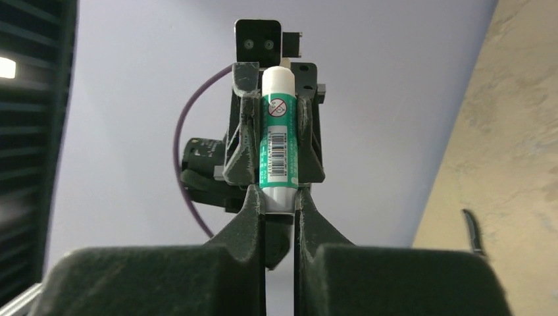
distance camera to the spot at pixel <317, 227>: 98 mm
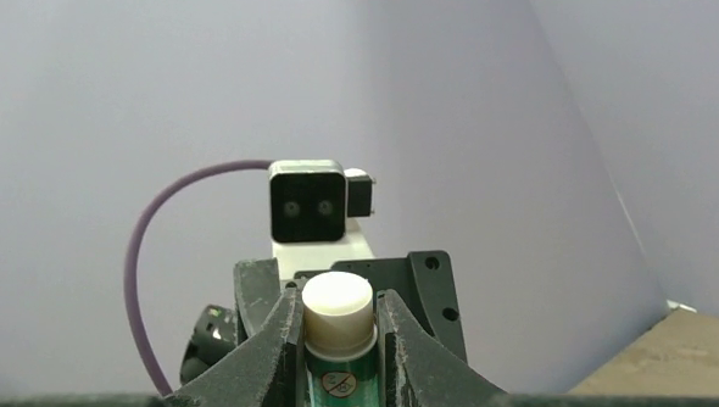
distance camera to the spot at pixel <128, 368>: 685 mm
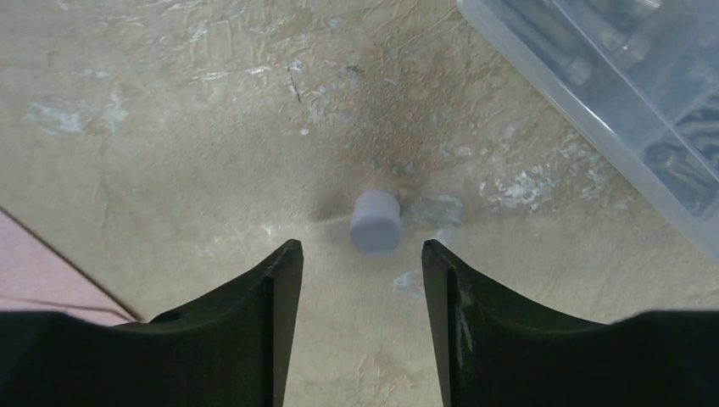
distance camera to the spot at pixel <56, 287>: 189 mm
